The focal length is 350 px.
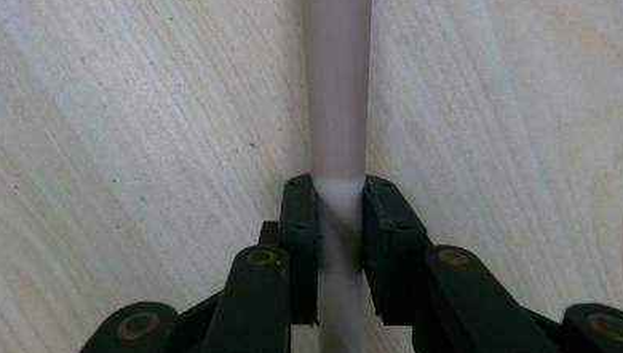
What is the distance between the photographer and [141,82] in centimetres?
10.6

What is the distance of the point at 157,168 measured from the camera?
0.109m

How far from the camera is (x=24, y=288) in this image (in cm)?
11.2

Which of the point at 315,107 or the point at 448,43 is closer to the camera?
the point at 315,107

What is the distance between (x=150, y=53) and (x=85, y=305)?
8.6 cm

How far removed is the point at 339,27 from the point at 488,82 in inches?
2.39

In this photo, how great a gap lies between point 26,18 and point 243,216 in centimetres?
8.9

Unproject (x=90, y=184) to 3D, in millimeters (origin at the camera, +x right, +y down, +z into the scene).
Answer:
(-71, 3, 109)

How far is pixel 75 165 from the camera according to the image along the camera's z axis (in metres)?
0.109

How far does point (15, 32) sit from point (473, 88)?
0.465 ft

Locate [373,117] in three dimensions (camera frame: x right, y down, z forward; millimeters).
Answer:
(19, -18, 110)

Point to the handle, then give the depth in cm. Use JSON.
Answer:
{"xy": [336, 87], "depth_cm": 7.7}

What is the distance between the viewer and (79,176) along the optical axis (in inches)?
4.29

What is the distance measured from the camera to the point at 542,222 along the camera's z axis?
11.4cm

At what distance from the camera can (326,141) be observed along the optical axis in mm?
81

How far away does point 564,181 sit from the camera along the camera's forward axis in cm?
11.3

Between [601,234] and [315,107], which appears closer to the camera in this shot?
[315,107]
